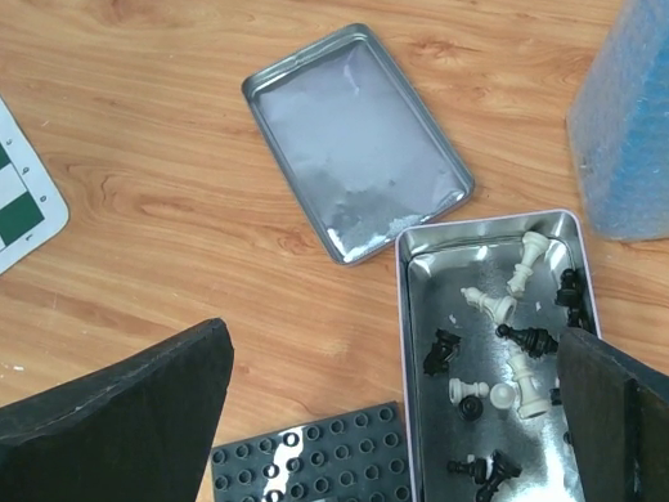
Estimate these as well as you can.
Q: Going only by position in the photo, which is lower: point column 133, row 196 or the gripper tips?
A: the gripper tips
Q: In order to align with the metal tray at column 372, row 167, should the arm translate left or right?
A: left
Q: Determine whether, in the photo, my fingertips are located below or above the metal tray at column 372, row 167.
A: below
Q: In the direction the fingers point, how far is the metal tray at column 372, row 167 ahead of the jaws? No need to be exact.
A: 0.25m
